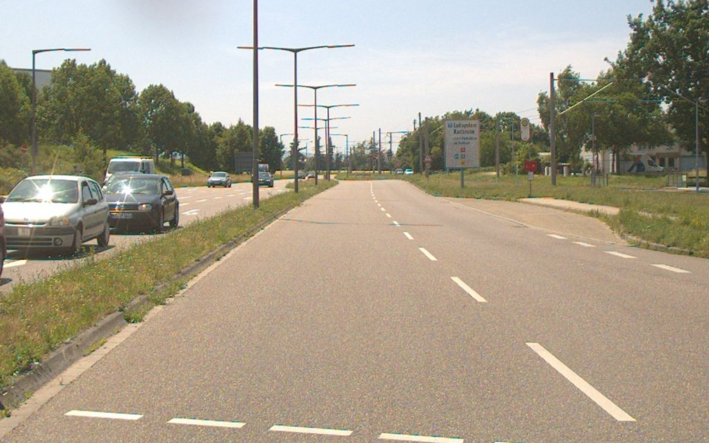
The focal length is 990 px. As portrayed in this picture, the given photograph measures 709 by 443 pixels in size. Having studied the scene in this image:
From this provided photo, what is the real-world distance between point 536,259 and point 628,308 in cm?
694

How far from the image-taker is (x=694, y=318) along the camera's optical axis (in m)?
10.9

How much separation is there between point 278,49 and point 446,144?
1377 centimetres

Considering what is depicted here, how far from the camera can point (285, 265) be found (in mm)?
16840

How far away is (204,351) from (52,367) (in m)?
1.39

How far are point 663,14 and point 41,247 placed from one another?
6322 centimetres

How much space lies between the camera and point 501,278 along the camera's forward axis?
48.7 ft

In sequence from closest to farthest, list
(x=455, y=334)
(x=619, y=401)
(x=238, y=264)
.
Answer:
(x=619, y=401), (x=455, y=334), (x=238, y=264)

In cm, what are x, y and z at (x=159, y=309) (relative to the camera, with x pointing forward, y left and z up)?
(1122, 222, -95)

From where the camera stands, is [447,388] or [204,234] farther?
[204,234]

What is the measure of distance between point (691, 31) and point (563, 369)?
218 feet

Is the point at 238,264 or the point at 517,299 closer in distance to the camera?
the point at 517,299

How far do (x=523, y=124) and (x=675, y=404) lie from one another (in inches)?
1836

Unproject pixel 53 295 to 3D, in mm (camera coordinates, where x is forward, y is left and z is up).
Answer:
(10225, 3123, -730)

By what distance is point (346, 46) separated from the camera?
60.5 m

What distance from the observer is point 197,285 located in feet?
44.5

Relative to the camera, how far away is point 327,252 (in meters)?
19.7

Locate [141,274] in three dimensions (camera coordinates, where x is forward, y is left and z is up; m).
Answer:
(12.61, 2.72, -0.65)

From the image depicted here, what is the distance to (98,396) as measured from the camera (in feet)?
22.7

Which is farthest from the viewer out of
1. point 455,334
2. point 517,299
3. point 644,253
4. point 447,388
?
point 644,253

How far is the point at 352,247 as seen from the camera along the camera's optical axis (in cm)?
2090

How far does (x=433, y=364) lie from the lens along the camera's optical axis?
8.13 metres
